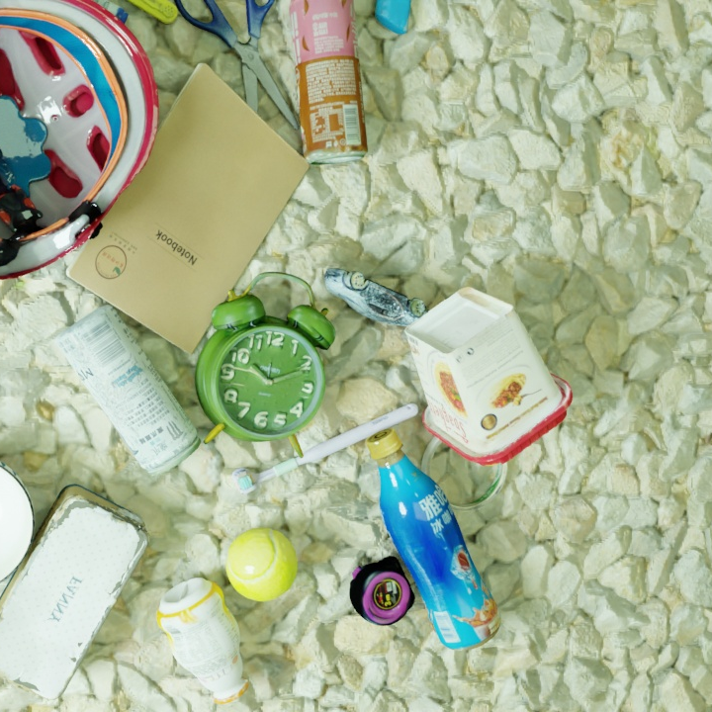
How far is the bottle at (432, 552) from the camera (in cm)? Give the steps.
Edges: (380, 432), (479, 644)
Real size ≈ 22.1 cm
Apparent size = sqrt((479 - 380)^2 + (644 - 432)^2) = 234 px
Focal length ≈ 910 px
Depth = focal length * real size / apparent size = 910 * 22.1 / 234 = 85.9 cm
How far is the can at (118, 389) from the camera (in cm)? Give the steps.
Edges: (80, 319), (180, 463)
Real size ≈ 15.1 cm
Apparent size = sqrt((180 - 80)^2 + (463 - 319)^2) = 175 px
Depth = focal length * real size / apparent size = 910 * 15.1 / 175 = 78.5 cm
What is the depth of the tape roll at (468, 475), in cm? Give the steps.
Edges: (421, 459), (501, 488)
Real size ≈ 8.3 cm
Apparent size = sqrt((501 - 421)^2 + (488 - 459)^2) = 85 px
Depth = focal length * real size / apparent size = 910 * 8.3 / 85 = 88.9 cm
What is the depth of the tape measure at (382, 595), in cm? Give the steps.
Edges: (369, 563), (392, 624)
Real size ≈ 6.2 cm
Apparent size = sqrt((392 - 369)^2 + (624 - 563)^2) = 65 px
Depth = focal length * real size / apparent size = 910 * 6.2 / 65 = 86.8 cm
